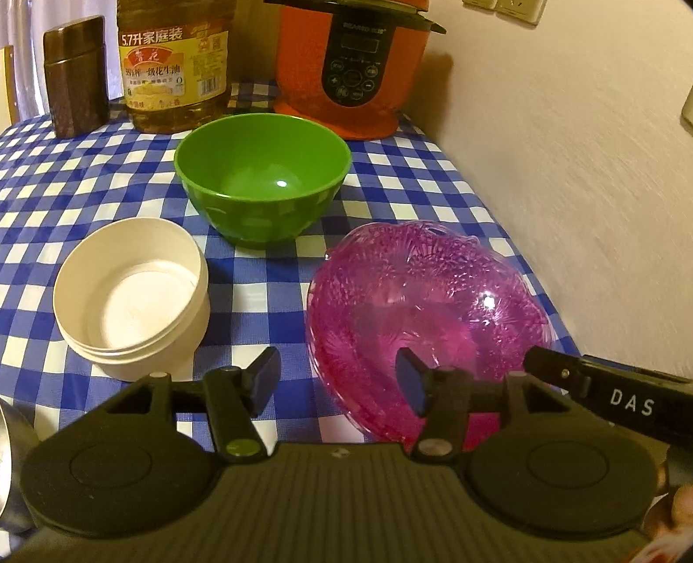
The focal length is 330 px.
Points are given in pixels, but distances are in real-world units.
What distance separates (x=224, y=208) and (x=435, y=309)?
183 mm

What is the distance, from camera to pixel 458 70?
417 mm

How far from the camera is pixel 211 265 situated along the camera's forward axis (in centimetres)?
26.2

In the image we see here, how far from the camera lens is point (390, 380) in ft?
0.726

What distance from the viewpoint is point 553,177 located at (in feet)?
0.989

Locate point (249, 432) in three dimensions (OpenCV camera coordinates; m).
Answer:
(-0.022, 0.034, 0.066)

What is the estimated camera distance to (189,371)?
0.201m

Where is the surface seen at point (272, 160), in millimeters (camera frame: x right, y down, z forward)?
(-76, -125, 314)

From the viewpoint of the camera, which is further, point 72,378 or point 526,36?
point 526,36

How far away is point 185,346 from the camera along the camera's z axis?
0.630ft

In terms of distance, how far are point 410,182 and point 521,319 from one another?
0.239 metres

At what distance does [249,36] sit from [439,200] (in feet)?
1.471

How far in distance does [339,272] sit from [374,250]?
0.040 metres

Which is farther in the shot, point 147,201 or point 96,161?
point 96,161

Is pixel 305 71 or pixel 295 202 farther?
pixel 305 71

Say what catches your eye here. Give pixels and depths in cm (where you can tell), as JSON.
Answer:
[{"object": "blue checked tablecloth", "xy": [54, 190]}, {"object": "cream bowl", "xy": [131, 297], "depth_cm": 22.3}, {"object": "brown canister", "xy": [76, 76]}, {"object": "pink glass bowl", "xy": [417, 312]}, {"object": "green bowl", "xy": [263, 179], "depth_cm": 31.6}, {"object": "red pressure cooker", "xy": [354, 72], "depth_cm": 34.8}]

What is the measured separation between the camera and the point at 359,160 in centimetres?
41.4

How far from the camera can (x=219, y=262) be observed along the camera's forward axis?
26.5 cm
